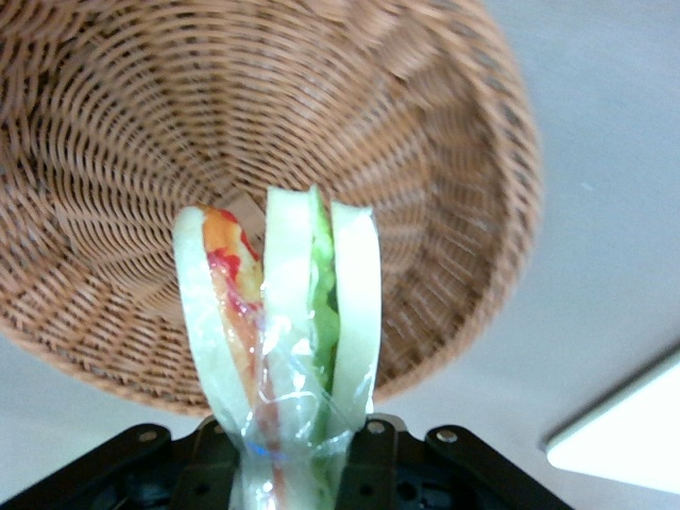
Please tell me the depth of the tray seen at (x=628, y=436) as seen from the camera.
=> 16.4 in
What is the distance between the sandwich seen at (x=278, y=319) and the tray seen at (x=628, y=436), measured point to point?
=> 18.3 in
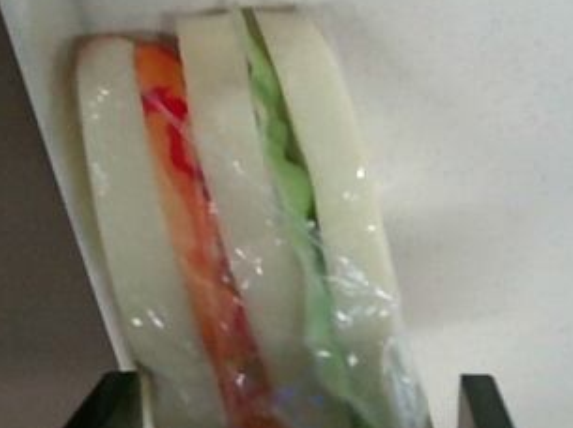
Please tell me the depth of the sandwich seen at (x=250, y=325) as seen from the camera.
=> 5.2 in
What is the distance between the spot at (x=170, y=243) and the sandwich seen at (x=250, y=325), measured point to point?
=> 0.8 in
